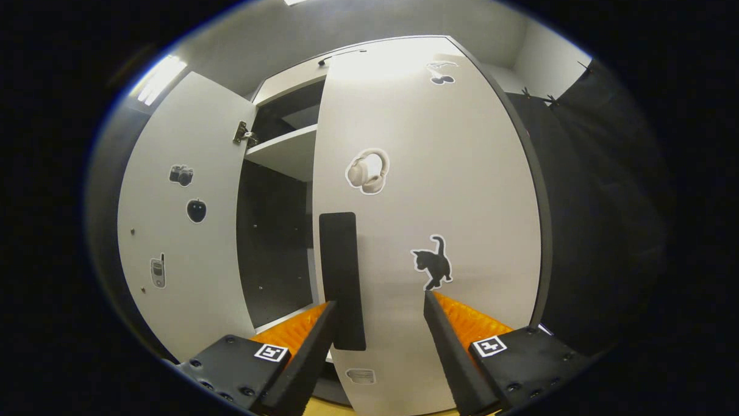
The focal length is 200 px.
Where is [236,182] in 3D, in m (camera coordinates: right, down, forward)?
(-0.276, -0.064, 0.336)

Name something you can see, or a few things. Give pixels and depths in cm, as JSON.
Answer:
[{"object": "handle", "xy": [342, 279], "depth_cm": 16.0}]

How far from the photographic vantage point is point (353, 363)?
16.2 centimetres

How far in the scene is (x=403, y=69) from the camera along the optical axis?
0.753 feet

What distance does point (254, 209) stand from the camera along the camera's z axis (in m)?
0.394

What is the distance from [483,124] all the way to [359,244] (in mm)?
212

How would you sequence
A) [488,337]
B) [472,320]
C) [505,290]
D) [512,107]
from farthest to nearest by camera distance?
1. [512,107]
2. [505,290]
3. [472,320]
4. [488,337]

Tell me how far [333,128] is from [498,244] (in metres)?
0.242

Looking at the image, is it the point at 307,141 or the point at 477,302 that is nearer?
the point at 477,302

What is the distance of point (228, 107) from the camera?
0.283 metres

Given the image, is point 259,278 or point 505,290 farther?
point 259,278

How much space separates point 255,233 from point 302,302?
29.7 cm

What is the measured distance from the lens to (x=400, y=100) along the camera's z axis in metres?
0.216

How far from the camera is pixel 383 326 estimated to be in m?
0.167

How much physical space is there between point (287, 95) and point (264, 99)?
2.55 inches

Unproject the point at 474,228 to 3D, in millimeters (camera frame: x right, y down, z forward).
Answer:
(101, 22, 167)

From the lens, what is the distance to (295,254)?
534 mm

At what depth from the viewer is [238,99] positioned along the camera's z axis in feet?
1.001
